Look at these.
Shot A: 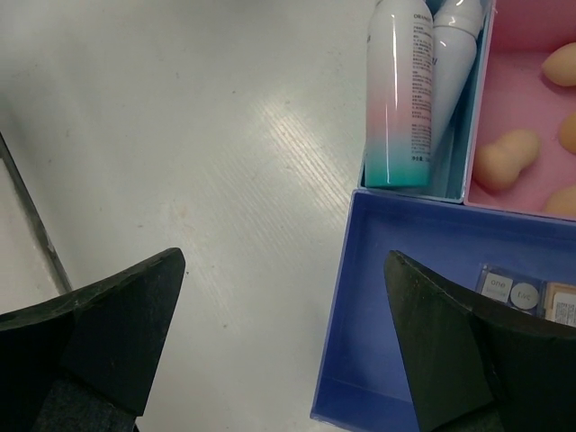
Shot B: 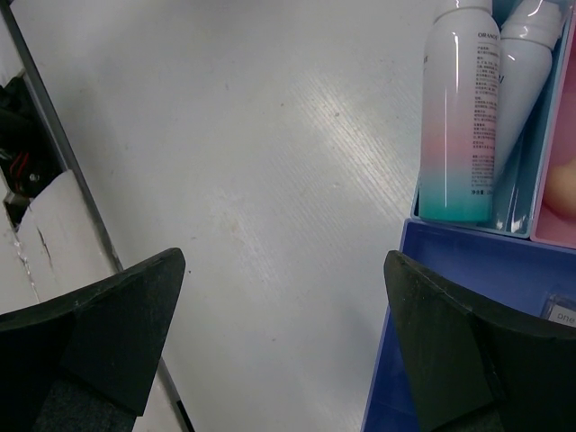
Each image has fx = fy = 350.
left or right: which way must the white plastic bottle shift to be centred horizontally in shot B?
left

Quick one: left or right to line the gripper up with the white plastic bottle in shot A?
right

